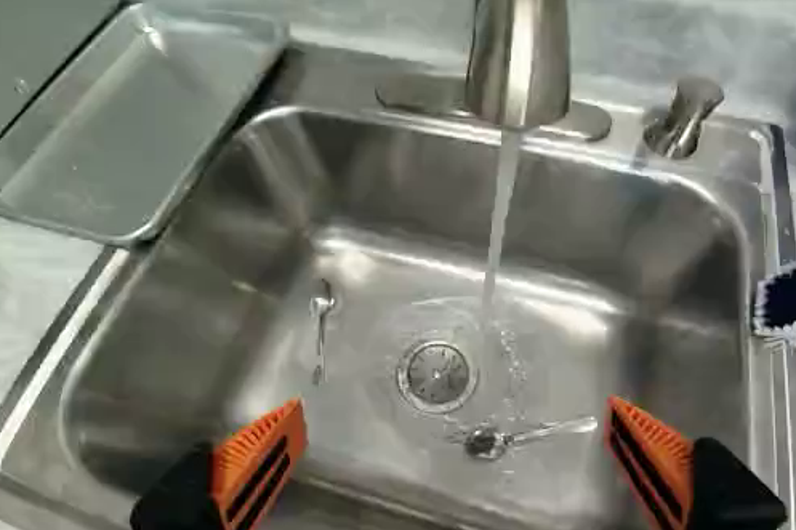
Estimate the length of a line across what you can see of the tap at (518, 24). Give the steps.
Physical size ≈ 4.4 cm
Edges: (474, 24), (567, 24)
Apparent size = 567 - 474 = 93 px
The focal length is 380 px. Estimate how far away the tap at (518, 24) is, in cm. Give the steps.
Distance from the camera = focal length × physical size / apparent size = 380 × 4.4 / 93 = 18.0 cm
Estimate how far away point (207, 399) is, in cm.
45.3
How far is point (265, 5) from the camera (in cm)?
44.8
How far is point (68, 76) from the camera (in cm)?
41.5
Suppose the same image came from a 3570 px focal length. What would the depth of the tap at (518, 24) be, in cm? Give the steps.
Distance from the camera = focal length × physical size / apparent size = 3570 × 4.4 / 93 = 168.9 cm
